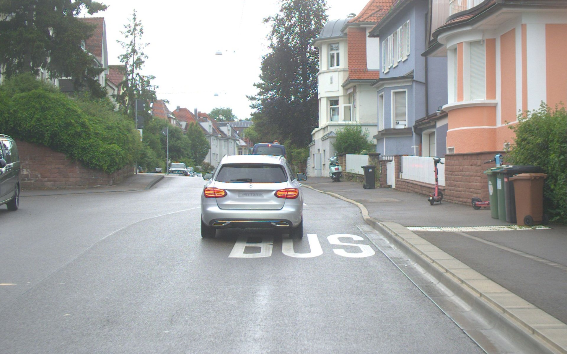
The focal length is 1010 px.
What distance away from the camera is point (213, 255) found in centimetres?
1500

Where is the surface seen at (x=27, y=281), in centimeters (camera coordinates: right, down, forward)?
(-295, 125, 1176)

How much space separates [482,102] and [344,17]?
3191 cm

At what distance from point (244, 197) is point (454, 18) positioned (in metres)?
22.1

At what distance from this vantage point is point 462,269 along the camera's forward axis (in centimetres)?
1171

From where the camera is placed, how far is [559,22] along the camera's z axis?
2803 centimetres

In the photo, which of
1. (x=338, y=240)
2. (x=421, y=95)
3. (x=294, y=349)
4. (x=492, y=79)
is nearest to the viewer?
(x=294, y=349)

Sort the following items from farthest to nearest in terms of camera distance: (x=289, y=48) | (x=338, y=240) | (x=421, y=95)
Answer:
1. (x=289, y=48)
2. (x=421, y=95)
3. (x=338, y=240)

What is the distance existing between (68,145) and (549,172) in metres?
24.6

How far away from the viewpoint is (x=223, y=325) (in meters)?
9.19

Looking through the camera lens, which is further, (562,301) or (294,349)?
(562,301)

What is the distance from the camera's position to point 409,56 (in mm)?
46247

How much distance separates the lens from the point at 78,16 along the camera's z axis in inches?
1810

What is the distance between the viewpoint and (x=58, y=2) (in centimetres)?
4610

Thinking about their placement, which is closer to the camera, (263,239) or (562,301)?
(562,301)

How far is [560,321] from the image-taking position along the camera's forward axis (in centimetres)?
814

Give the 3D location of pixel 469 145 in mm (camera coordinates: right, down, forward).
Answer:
(5840, -869, 31542)

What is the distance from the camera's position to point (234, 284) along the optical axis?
11761 mm

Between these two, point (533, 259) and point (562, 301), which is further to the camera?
point (533, 259)

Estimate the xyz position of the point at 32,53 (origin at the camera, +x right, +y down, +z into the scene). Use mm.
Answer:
(-12089, -5763, 49090)

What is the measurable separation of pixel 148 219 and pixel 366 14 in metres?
46.9

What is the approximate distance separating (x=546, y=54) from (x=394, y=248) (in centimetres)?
1392

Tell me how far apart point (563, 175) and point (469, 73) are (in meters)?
13.7
